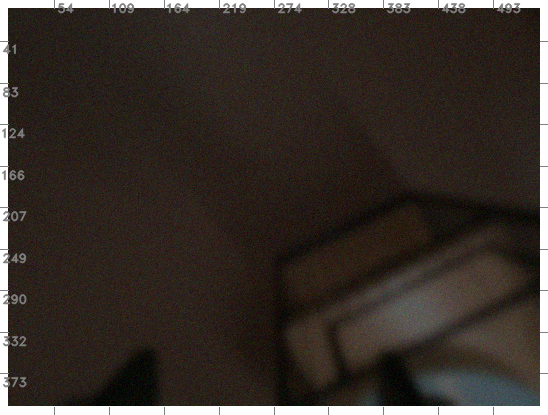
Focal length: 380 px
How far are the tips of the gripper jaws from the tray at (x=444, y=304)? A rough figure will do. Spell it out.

Thirteen centimetres

